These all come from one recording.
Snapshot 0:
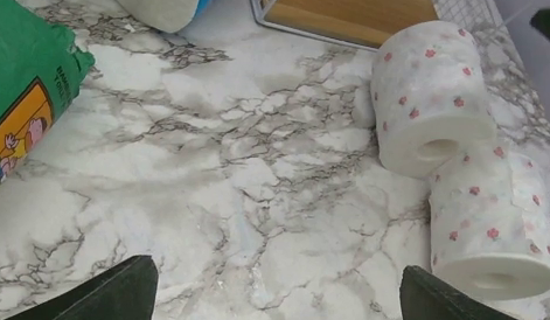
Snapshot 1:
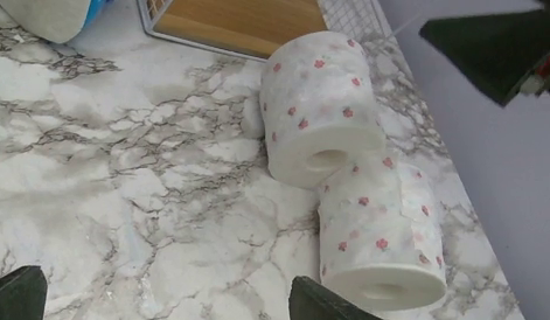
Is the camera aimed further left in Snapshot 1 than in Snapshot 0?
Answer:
no
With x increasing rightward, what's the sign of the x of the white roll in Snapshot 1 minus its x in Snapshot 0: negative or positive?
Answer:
negative
